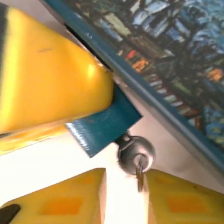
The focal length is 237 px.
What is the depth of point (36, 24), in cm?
6.7
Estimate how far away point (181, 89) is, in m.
0.066
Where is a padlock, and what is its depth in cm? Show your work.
Pixel: (104, 126)
Opposite edges: (78, 142), (129, 100)
Size in pixels = √((129 - 78)² + (142 - 100)²) = 66 px
Actual size ≈ 2.5 cm
Distance from the camera = focal length · actual size / size in pixels = 237 · 2.5 / 66 = 9.0 cm
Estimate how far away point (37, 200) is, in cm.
6.6
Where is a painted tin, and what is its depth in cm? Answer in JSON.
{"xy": [219, 52], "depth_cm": 6.4}
